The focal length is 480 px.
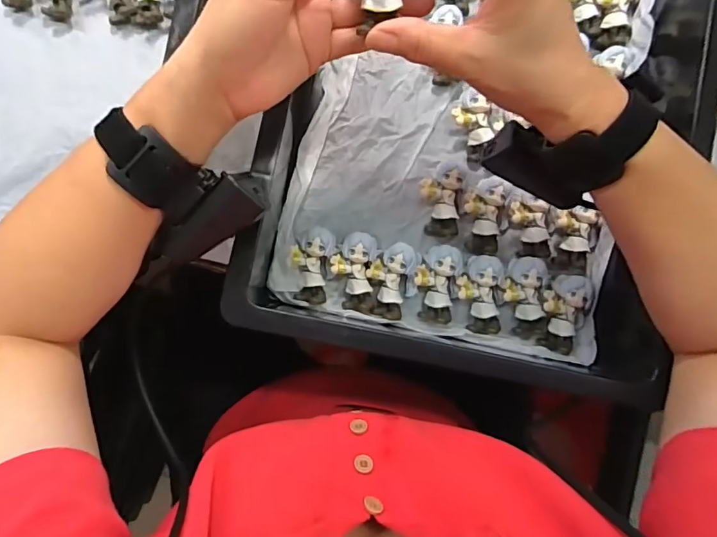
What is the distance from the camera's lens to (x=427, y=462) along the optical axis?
284 mm

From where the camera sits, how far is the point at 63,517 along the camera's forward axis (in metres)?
0.205

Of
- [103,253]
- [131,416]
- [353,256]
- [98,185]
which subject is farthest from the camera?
[131,416]

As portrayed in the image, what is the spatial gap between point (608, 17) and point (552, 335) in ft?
0.881

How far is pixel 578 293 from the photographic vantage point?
0.386 meters

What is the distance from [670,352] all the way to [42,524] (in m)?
0.361

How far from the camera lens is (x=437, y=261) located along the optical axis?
383mm

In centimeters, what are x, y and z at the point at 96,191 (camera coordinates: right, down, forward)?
(-13.6, -4.0, 23.6)

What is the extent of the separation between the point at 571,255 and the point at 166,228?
0.316 m

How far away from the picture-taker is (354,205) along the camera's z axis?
0.401m

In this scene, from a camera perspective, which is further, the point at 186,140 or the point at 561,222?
the point at 561,222

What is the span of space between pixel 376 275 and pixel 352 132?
125 millimetres

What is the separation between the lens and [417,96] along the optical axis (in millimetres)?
413

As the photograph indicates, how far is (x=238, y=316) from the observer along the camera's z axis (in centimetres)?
30.3

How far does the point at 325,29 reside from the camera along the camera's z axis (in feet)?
0.882

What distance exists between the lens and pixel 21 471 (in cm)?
20.8

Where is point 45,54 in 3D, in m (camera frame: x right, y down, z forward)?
(-0.263, -0.181, 0.376)

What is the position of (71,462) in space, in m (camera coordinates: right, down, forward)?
(-0.141, 0.095, 0.221)

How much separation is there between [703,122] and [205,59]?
32.6 cm

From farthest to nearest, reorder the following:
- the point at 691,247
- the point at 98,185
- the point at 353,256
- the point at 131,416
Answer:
the point at 131,416 → the point at 353,256 → the point at 691,247 → the point at 98,185

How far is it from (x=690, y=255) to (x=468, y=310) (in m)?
0.154

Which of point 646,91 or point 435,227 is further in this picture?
point 435,227

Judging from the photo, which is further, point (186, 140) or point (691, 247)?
point (691, 247)
